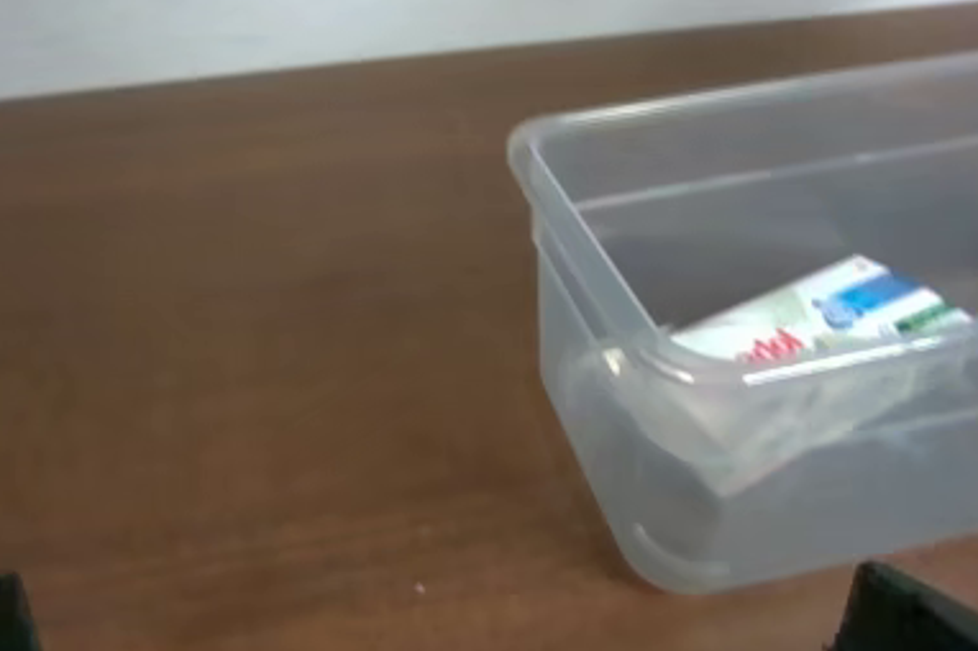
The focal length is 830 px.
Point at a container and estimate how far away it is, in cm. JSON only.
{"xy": [912, 165], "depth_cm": 29.8}
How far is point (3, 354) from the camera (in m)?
0.350
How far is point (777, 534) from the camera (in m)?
0.228
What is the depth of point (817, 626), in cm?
23.6
